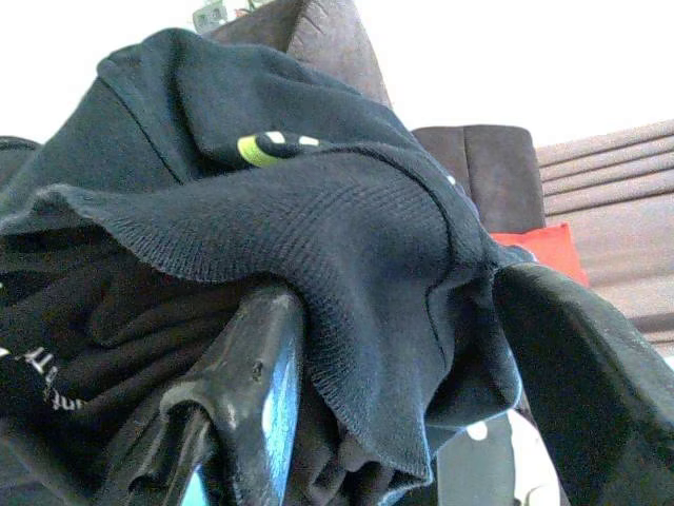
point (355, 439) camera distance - 10.3 centimetres.
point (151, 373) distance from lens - 11.4 centimetres.
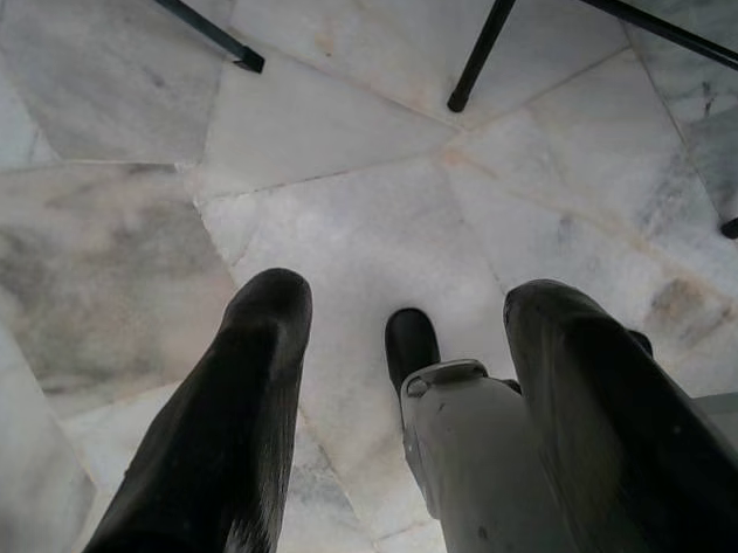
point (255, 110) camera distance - 64.3 centimetres.
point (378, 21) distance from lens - 63.9 centimetres.
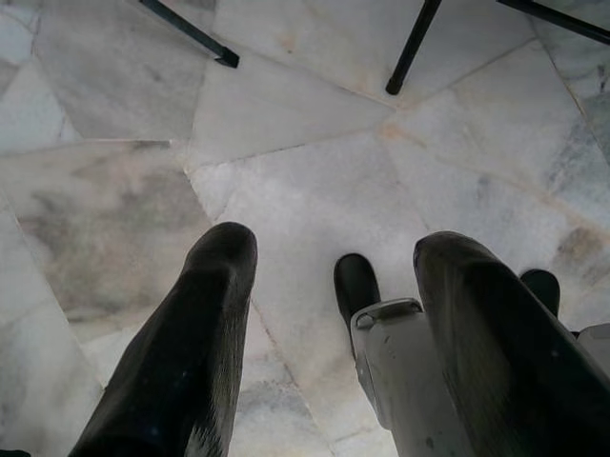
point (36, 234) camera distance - 67.5 centimetres.
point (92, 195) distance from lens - 67.0 centimetres.
